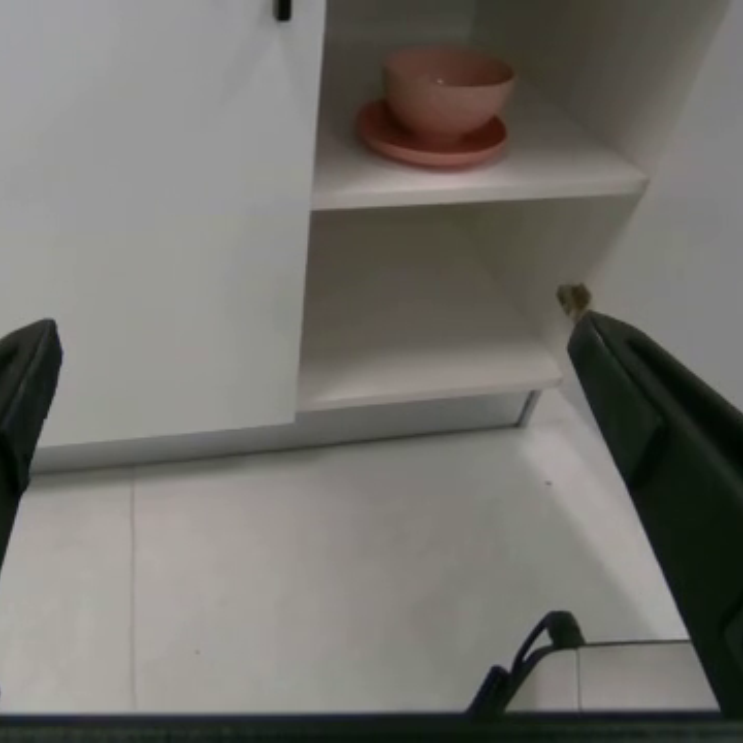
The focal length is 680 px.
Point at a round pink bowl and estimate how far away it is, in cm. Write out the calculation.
Pixel: (450, 106)
Edge pixels: (386, 93), (510, 93)
Size in the image = 510 − 386 = 124 px
Physical size ≈ 13.0 cm
Depth = focal length × physical size ÷ size in the image = 680 × 13.0 ÷ 124 = 71.3 cm
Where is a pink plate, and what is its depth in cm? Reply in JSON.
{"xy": [386, 137], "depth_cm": 73.8}
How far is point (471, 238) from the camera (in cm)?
109.5
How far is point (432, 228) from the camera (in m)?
1.112
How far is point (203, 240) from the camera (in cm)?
66.5
